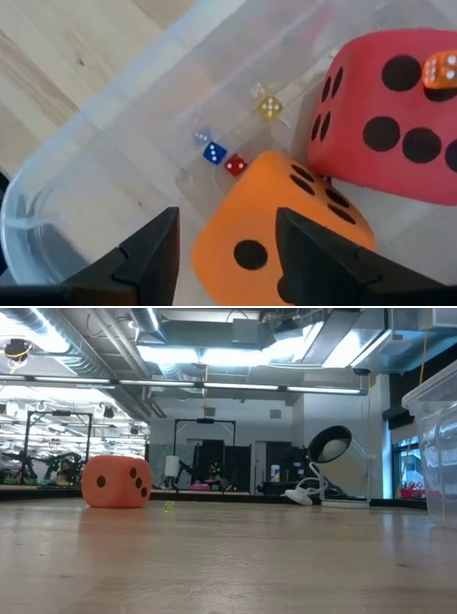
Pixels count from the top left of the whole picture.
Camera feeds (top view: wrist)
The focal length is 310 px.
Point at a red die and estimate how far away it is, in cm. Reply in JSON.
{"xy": [418, 118], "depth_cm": 14.3}
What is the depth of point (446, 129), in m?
0.141
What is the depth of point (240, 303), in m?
0.164
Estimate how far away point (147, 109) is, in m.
0.251
